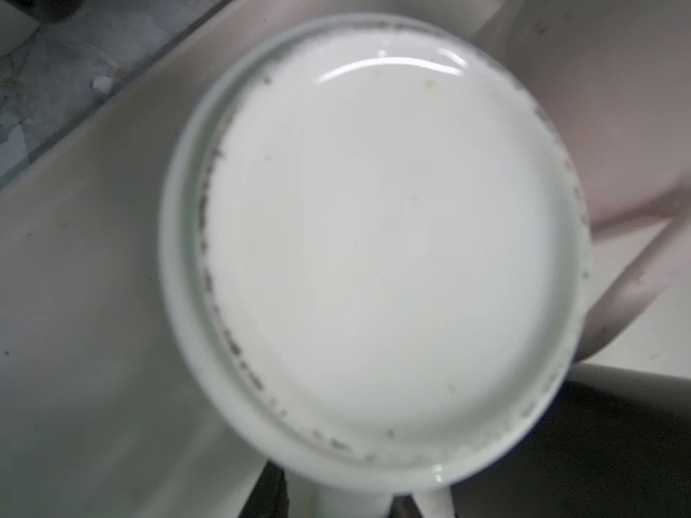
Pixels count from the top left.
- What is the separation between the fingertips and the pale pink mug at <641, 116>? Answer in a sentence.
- From the fingertips, the distance to the pale pink mug at <641, 116> comes to 102 mm.
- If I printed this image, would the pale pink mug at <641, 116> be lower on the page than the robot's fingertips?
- No.
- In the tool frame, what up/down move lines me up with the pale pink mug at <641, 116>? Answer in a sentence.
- The up/down move of the end effector in its own frame that lines it up with the pale pink mug at <641, 116> is 78 mm up.
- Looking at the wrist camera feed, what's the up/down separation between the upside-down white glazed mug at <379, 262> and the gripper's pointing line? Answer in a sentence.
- To line the gripper up with the upside-down white glazed mug at <379, 262> in its own frame, it must move 61 mm up.
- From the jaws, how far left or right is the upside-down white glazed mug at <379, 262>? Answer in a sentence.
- The left-right offset of the upside-down white glazed mug at <379, 262> with respect to the end effector is 9 mm right.
